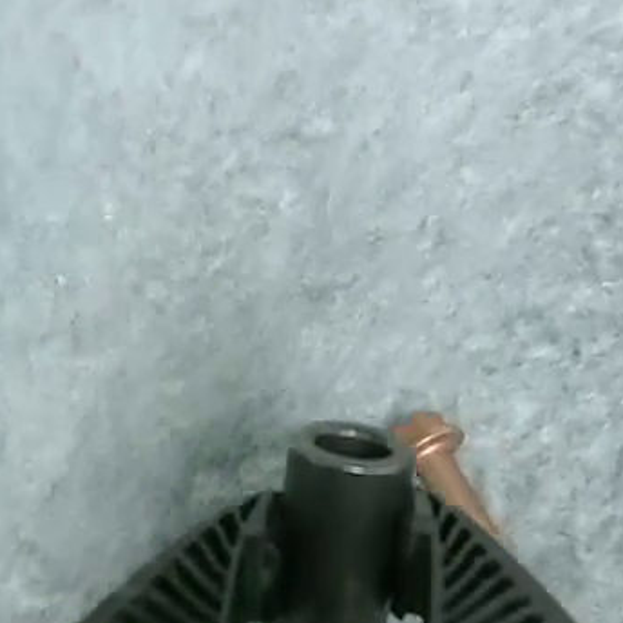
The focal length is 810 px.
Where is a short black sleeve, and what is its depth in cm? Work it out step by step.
Pixel: (332, 605)
Endpoints: (278, 547), (403, 565)
Apparent span = sqrt((403 - 278)**2 + (565 - 547)**2) = 126 px
True span ~ 1.8 cm
Depth = focal length * true span / apparent span = 810 * 1.8 / 126 = 11.6 cm
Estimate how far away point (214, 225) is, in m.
0.271
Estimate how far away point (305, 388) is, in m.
0.233
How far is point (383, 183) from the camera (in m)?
0.256
